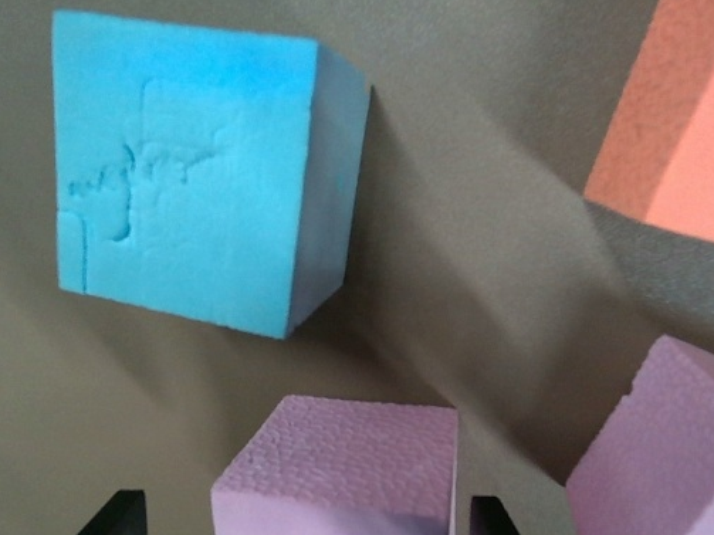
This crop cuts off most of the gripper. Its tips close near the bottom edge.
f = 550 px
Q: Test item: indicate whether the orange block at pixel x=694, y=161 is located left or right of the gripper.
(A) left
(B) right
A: B
